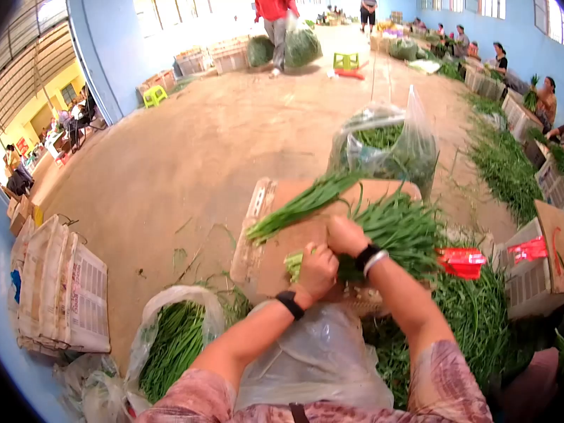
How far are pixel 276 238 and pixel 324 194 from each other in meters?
0.191

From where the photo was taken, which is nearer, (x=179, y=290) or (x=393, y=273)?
(x=393, y=273)

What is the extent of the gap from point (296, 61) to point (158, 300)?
2684 millimetres

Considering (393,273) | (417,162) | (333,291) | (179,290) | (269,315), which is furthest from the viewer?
(417,162)

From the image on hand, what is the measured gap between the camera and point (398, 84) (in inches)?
73.71

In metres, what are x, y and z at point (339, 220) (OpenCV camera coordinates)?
(0.113, 0.019, 0.421)

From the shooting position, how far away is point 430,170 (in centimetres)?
70.9

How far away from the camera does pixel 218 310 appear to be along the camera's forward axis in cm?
65.3

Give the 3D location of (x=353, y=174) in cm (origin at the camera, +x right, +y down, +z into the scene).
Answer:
(23.7, -12.3, 68.4)

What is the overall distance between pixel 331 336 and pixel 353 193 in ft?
1.374

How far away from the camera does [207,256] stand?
1.004 metres

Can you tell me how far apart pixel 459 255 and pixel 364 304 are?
313 millimetres

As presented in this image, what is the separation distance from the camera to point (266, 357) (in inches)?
14.44

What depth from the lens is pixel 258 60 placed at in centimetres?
230.6

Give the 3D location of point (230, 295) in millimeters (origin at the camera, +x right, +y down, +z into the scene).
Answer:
(-225, 364, 868)

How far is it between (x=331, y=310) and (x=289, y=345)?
0.124 metres

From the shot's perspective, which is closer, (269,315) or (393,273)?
(393,273)

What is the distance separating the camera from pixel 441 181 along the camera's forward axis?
1.041 meters

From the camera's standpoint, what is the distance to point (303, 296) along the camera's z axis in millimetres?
374

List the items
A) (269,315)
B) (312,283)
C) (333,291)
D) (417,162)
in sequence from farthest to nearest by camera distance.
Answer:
(417,162), (333,291), (312,283), (269,315)

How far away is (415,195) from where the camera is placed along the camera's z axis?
618 mm

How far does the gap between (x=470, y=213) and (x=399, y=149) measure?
2.334 feet

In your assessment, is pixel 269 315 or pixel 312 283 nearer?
pixel 269 315
